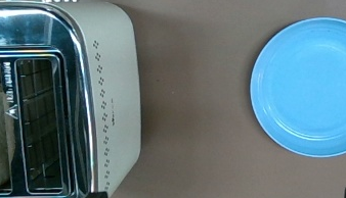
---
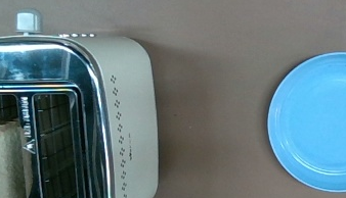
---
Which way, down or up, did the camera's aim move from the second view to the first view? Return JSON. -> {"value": "down"}
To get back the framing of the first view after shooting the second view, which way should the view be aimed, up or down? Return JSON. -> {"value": "down"}
